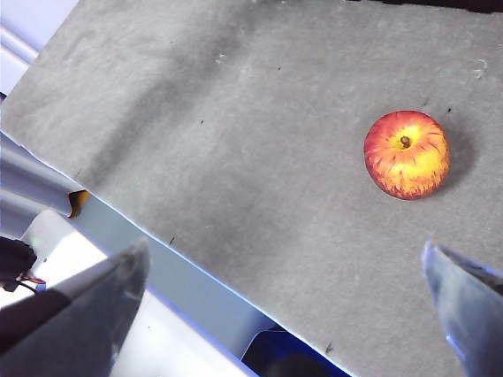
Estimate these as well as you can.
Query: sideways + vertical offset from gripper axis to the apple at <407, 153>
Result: 3.7 in right, 1.0 in down
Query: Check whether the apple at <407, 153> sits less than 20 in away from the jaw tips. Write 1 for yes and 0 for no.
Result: 1
